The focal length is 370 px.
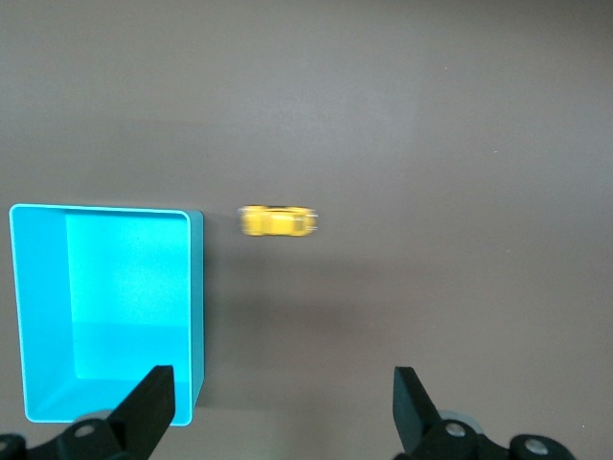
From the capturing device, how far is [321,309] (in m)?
0.62

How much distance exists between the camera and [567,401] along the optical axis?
65.9 cm

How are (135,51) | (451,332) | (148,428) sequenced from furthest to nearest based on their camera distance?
(451,332), (135,51), (148,428)

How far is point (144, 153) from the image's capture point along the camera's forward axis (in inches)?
22.76

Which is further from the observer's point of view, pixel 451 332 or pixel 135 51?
pixel 451 332

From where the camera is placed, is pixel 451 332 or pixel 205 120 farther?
pixel 451 332

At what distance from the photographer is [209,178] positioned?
58.6 centimetres

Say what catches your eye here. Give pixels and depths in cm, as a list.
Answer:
- bin [195, 287]: 54.5 cm

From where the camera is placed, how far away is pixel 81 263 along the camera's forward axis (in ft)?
1.98

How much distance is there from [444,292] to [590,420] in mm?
369

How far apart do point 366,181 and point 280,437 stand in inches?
18.73

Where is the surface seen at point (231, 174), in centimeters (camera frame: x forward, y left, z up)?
(58.5, 12.3, 9.3)

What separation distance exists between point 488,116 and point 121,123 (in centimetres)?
57.1

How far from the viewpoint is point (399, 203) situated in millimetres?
597

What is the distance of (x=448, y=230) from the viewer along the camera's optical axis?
605 millimetres

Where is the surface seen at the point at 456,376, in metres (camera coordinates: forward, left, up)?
(0.647, -0.258, -0.249)

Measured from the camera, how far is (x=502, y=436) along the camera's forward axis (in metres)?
0.67

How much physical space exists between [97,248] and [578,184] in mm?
790
